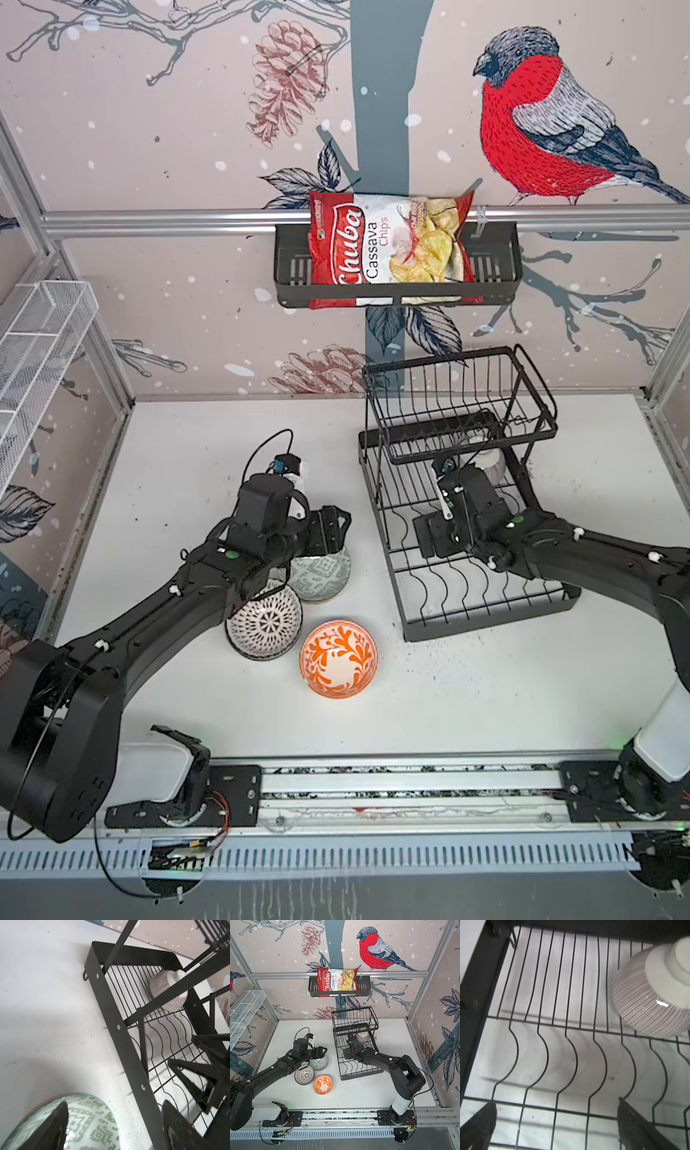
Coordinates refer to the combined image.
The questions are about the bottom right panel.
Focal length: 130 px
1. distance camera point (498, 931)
~0.153 m.
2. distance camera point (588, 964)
~0.201 m.
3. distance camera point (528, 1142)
~0.142 m.
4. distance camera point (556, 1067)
~0.164 m.
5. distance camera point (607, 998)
~0.193 m.
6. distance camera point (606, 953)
~0.211 m.
